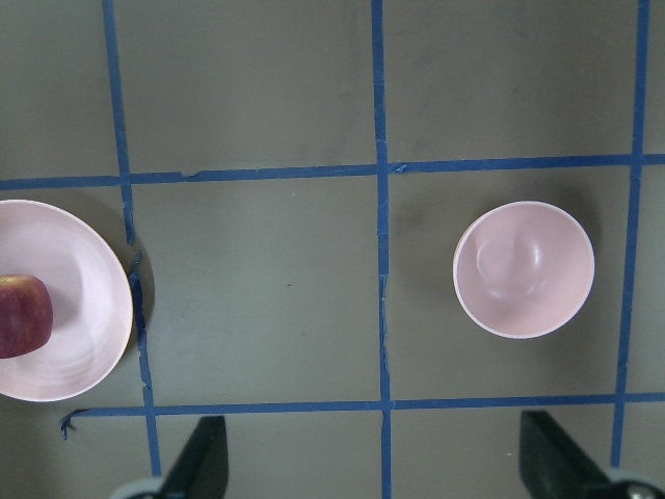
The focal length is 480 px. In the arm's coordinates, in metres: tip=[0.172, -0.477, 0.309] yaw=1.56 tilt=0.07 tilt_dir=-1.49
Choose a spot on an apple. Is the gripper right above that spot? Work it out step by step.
Apple: pixel (26, 309)
Where the gripper would land: (373, 276)
Offset right in the picture ≈ -0.299 m
Offset up in the picture ≈ -0.014 m
Picture right, in the arm's axes = (cos(yaw), sin(yaw)) = (cos(1.56), sin(1.56)) = (0.011, 1.000)
Picture up, in the arm's axes = (-sin(yaw), cos(yaw)) = (-1.000, 0.011)
Move = offset right × picture right + offset up × picture up = -0.299 × (0.011, 1.000) + (-0.014) × (-1.000, 0.011) = (0.011, -0.299) m
Goal = tip + move = (0.172, -0.477) + (0.011, -0.299) = (0.183, -0.776) m
Length of the move = √(0.011² + (-0.299)²) = 0.299 m
Lined up (within 0.02 m)? 0.299 ≥ 0.02, so no
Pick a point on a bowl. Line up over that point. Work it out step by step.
Bowl: pixel (523, 262)
Where the gripper would land: (373, 276)
Offset right in the picture ≈ 0.138 m
Offset up in the picture ≈ 0.011 m
Picture right, in the arm's axes = (cos(yaw), sin(yaw)) = (cos(1.56), sin(1.56)) = (0.011, 1.000)
Picture up, in the arm's axes = (-sin(yaw), cos(yaw)) = (-1.000, 0.011)
Move = offset right × picture right + offset up × picture up = 0.138 × (0.011, 1.000) + 0.011 × (-1.000, 0.011) = (-0.009, 0.138) m
Goal = tip + move = (0.172, -0.477) + (-0.009, 0.138) = (0.163, -0.339) m
Length of the move = √((-0.009)² + 0.138²) = 0.138 m
Lined up before moving (within 0.02 m)? 0.138 ≥ 0.02, so no
